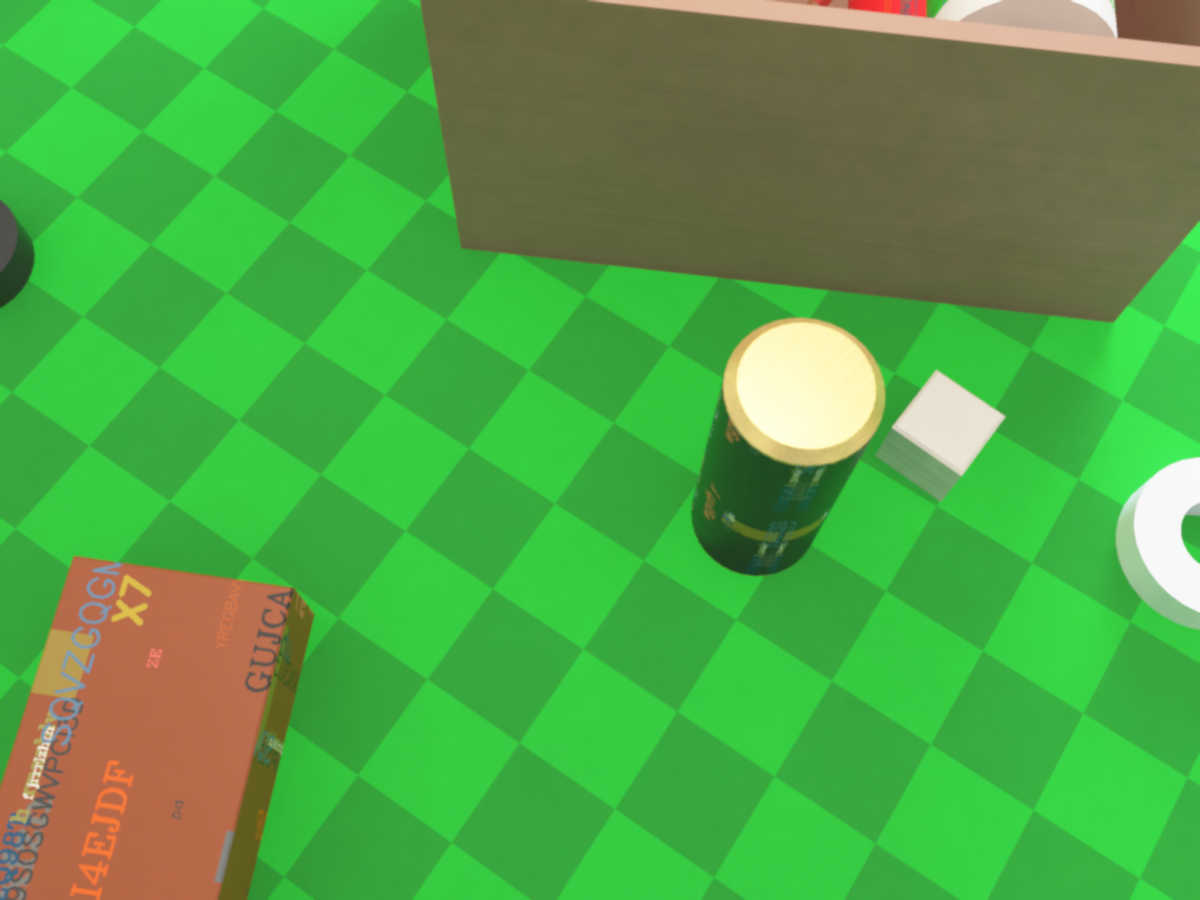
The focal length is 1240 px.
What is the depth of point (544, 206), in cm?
53.4
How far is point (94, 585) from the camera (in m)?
0.47
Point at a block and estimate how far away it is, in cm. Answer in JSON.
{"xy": [939, 435], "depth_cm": 50.7}
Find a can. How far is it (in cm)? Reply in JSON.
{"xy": [783, 442], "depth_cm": 39.6}
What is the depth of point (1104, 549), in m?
0.53
